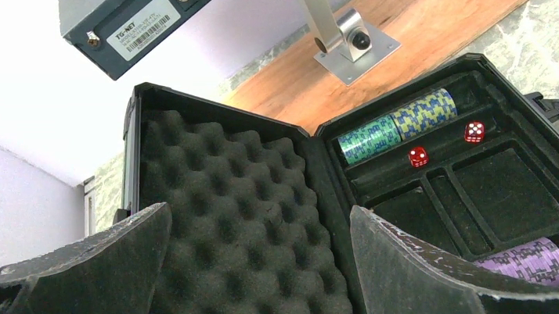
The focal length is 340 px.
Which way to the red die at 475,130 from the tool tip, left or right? Right.
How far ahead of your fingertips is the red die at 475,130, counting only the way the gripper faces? 0.192 metres.
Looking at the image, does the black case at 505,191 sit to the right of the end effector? Yes.
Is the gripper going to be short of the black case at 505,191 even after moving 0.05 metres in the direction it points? Yes.
